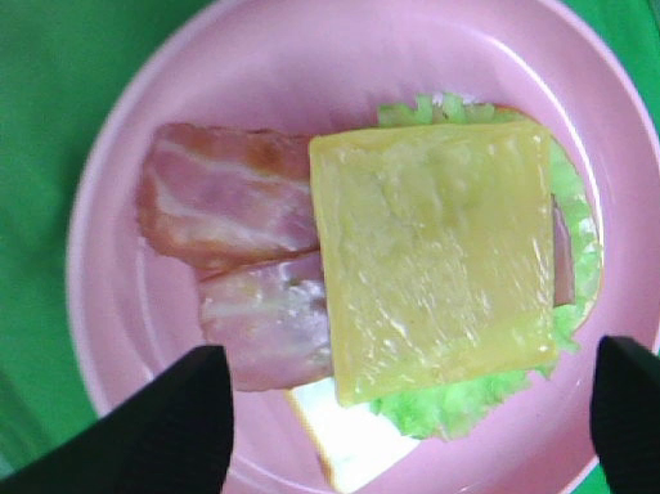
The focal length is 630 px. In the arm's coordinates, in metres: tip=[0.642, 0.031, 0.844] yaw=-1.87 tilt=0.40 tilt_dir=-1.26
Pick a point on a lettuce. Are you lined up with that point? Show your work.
Lettuce: at (444, 411)
Going straight down, the gripper lands at: (314, 281)
Gap right in the picture ~ 0.048 m
Gap up in the picture ~ -0.051 m
Picture right, in the arm's axes = (cos(yaw), sin(yaw)) = (cos(-1.87), sin(-1.87)) = (-0.295, -0.956)
Picture up, in the arm's axes = (-sin(yaw), cos(yaw)) = (0.956, -0.295)
Move = gap right * picture right + gap up * picture up = 0.048 * (-0.295, -0.956) + (-0.051) * (0.956, -0.295) = (-0.063, -0.031) m
New position = tip + move = (0.642, 0.031) + (-0.063, -0.031) = (0.579, 0.000) m
Length of the move = sqrt((-0.063)**2 + (-0.031)**2) = 0.070 m
Lined up (within 0.02 m)? 0.070 >= 0.02, so no
